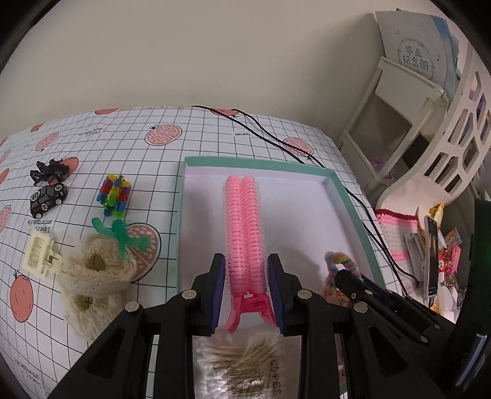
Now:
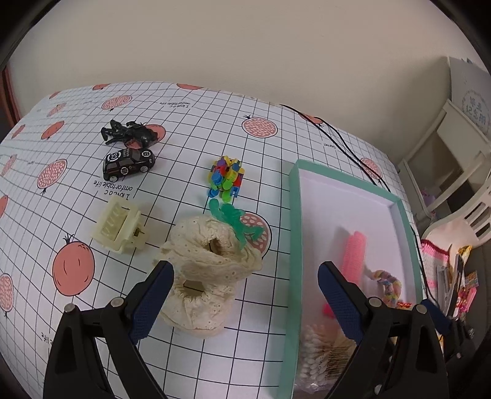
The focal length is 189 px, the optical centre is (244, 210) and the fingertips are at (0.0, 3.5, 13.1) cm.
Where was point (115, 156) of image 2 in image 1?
[36, 195]
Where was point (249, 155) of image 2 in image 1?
[146, 166]
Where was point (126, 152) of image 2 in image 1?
[43, 190]
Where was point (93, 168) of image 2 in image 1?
[27, 209]
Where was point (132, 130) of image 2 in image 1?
[49, 168]
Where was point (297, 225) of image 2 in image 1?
[179, 227]
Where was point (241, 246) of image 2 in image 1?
[123, 258]
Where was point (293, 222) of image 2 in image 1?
[180, 225]
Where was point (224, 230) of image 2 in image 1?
[105, 246]
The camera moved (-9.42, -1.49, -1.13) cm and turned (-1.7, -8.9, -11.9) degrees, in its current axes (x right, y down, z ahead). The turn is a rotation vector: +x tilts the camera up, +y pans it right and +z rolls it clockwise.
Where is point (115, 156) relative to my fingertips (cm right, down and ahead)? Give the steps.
Same point in image 1: (36, 195)
Lens distortion: too large to triangulate
Depth ≈ 18.7 cm
Right of the camera ≈ -15.9 cm
Down from the camera ≈ -6.7 cm
From the fingertips = (right, down, depth) - fingertips = (-15.9, -6.7, 18.7) - (0.0, 3.5, 13.1) = (-15.9, -10.2, 5.6) cm
Would the fingertips close on that exact spot? no
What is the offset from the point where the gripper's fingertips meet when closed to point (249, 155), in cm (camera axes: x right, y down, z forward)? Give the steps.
Same point in image 1: (146, 166)
Lens distortion: too large to triangulate
Depth ≈ 27.0 cm
Right of the camera ≈ 0.8 cm
Down from the camera ≈ -8.1 cm
From the fingertips = (right, down, depth) - fingertips = (0.8, -8.1, 27.0) - (0.0, 3.5, 13.1) = (0.8, -11.6, 13.9) cm
Would the fingertips close on that exact spot? no
